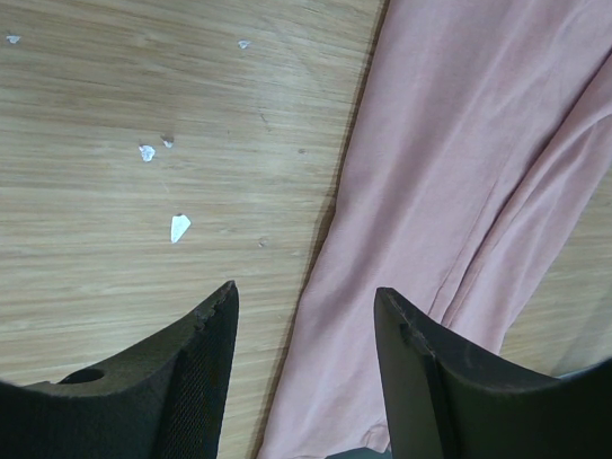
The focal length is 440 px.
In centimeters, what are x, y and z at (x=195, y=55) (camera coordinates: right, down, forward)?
(-4.5, -7.0, 18.0)

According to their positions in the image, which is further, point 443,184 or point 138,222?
point 443,184

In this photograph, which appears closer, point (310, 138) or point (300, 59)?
point (300, 59)

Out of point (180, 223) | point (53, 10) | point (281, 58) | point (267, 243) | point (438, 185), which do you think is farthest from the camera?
point (438, 185)

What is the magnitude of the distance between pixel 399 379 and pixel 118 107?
5.84 inches

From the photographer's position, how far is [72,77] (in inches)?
6.57

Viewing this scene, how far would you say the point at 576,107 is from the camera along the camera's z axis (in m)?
0.284

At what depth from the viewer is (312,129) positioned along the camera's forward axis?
0.220 meters

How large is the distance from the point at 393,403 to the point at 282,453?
26.6 centimetres

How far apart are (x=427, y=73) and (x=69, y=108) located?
0.166 meters

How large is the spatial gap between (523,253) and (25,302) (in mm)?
325

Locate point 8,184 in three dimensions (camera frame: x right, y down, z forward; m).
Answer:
(-0.118, -0.018, 0.177)

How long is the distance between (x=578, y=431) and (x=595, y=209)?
0.403 meters

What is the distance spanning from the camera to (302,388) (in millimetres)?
312

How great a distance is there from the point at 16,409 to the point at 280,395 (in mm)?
288

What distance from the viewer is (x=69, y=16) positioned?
15.7 centimetres

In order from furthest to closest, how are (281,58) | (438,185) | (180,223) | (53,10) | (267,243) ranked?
(438,185)
(267,243)
(180,223)
(281,58)
(53,10)

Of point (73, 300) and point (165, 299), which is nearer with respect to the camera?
point (73, 300)

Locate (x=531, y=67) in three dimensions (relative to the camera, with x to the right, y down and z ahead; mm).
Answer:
(129, -93, 249)

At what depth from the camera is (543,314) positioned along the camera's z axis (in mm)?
440

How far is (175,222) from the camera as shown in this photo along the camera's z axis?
0.707 ft

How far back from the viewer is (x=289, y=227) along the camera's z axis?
246 mm

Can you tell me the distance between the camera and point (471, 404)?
0.060 meters
